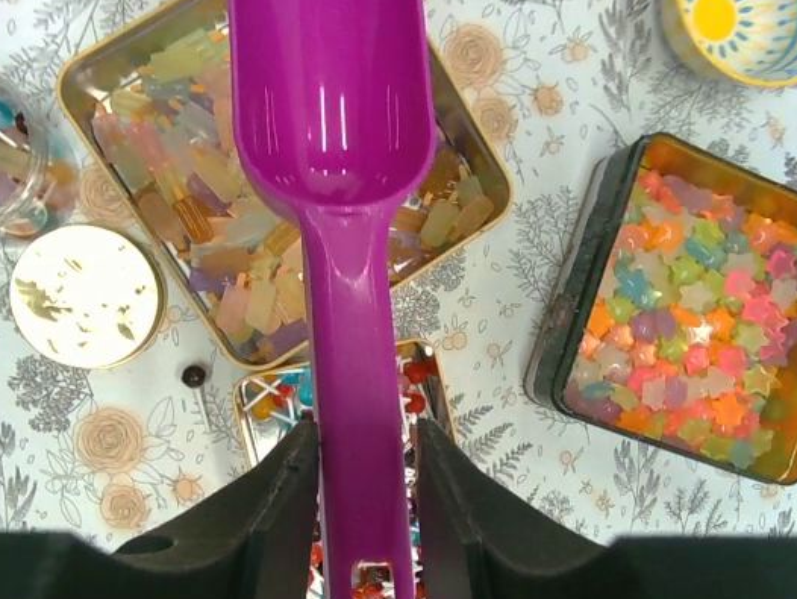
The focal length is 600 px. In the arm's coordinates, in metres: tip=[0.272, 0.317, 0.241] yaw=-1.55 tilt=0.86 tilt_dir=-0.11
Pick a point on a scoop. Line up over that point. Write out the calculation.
Scoop: at (331, 72)
Going straight down, the gripper lands at: (367, 435)
Gap right in the picture ~ -0.007 m
Gap up in the picture ~ 0.105 m
Picture right, in the arm's axes = (cos(yaw), sin(yaw)) = (cos(-1.55), sin(-1.55)) = (0.021, -1.000)
Picture up, in the arm's axes = (-sin(yaw), cos(yaw)) = (1.000, 0.021)
Move = gap right * picture right + gap up * picture up = -0.007 * (0.021, -1.000) + 0.105 * (1.000, 0.021) = (0.105, 0.009) m
Goal = tip + move = (0.272, 0.317) + (0.105, 0.009) = (0.377, 0.326) m
Length of the move = sqrt(0.105**2 + 0.009**2) = 0.105 m
Lined up before the move (within 0.02 m)? 0.105 >= 0.02, so no
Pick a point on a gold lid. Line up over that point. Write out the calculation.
Gold lid: at (85, 290)
Going straight down, the gripper lands at: (367, 435)
Gap right in the picture ~ -0.136 m
Gap up in the picture ~ 0.056 m
Picture right, in the arm's axes = (cos(yaw), sin(yaw)) = (cos(-1.55), sin(-1.55)) = (0.021, -1.000)
Picture up, in the arm's axes = (-sin(yaw), cos(yaw)) = (1.000, 0.021)
Move = gap right * picture right + gap up * picture up = -0.136 * (0.021, -1.000) + 0.056 * (1.000, 0.021) = (0.053, 0.137) m
Goal = tip + move = (0.272, 0.317) + (0.053, 0.137) = (0.325, 0.454) m
Length of the move = sqrt(0.053**2 + 0.137**2) = 0.147 m
Lined up before the move (within 0.02 m)? 0.147 >= 0.02, so no
